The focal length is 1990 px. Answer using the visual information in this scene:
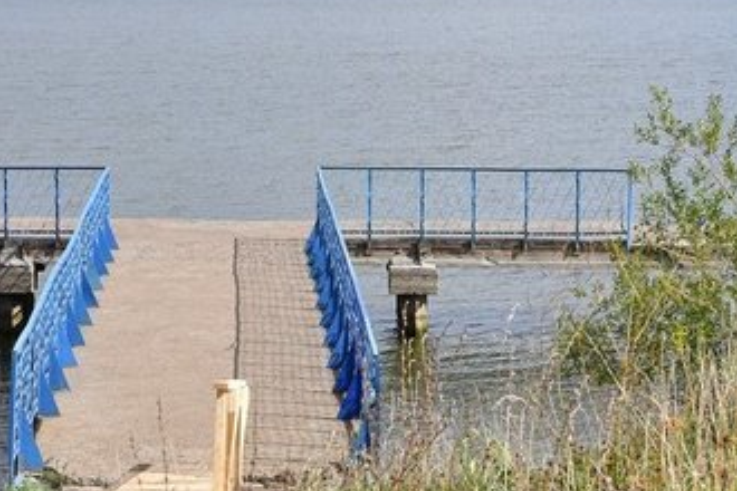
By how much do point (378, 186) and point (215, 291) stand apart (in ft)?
61.7

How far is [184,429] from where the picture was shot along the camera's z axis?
18.6m

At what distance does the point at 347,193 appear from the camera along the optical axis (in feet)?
139

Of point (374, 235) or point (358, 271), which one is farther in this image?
point (358, 271)

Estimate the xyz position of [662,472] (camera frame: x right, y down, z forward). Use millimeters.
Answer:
(1071, 828, 7384)

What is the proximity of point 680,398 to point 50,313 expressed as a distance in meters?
10.8

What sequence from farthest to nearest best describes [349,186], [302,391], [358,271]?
1. [349,186]
2. [358,271]
3. [302,391]

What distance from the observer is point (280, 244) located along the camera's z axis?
29.1 m

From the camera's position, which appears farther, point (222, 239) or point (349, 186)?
point (349, 186)

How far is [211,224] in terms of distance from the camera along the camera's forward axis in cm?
3085

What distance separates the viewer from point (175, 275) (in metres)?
26.5

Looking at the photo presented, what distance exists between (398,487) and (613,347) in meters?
7.62

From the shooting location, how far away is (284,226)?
1213 inches

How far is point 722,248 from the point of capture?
600 inches

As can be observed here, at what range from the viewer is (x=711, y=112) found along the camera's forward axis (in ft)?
51.5

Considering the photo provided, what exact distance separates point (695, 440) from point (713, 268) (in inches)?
278

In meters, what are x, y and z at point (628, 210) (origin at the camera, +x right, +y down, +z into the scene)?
(3.73, -0.50, 28.89)

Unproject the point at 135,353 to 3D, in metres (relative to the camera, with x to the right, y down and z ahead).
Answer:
(-2.55, 1.19, 21.72)

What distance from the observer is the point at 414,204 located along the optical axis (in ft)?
131

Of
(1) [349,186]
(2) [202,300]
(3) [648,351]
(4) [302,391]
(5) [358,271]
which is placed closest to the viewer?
(3) [648,351]

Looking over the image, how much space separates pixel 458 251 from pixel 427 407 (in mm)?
20707

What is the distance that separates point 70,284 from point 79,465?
19.3 ft
